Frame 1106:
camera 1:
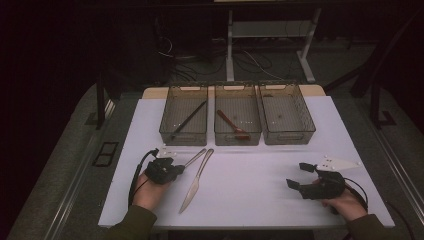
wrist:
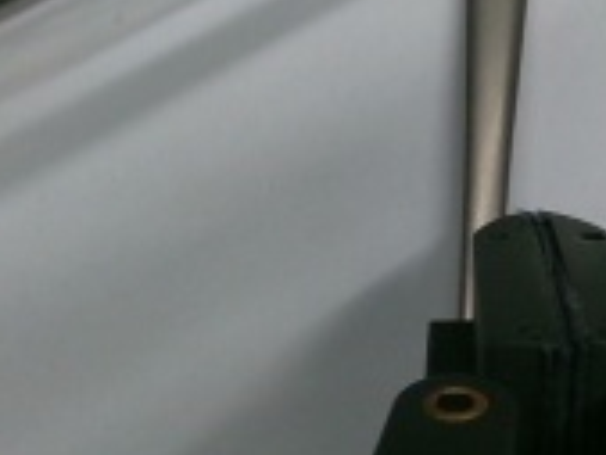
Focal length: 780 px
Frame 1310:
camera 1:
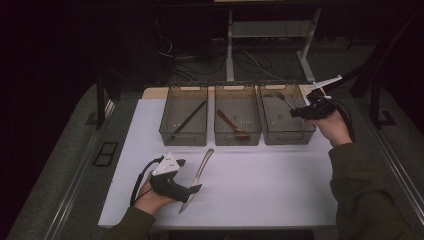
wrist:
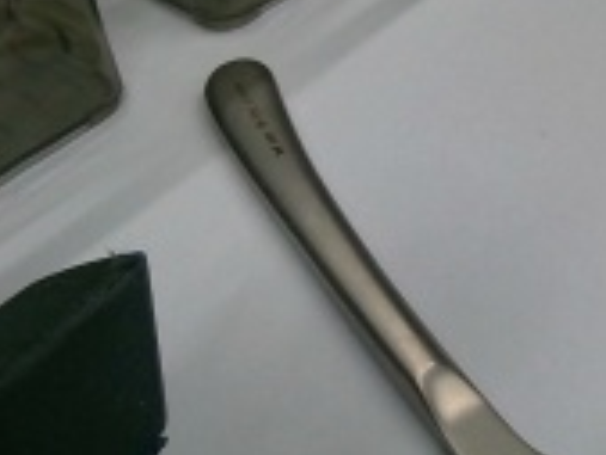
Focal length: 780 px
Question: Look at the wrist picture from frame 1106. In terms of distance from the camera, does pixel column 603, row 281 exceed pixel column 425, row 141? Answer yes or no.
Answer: No

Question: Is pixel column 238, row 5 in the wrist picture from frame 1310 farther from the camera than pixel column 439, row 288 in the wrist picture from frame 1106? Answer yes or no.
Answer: Yes

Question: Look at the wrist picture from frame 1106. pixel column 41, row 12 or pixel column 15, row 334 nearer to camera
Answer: Pixel column 15, row 334

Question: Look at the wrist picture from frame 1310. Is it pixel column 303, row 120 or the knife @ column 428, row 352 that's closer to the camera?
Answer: The knife @ column 428, row 352

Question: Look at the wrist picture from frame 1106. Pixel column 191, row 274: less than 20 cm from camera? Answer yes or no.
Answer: Yes

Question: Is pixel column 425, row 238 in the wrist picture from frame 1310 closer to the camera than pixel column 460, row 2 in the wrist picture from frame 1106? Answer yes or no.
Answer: No

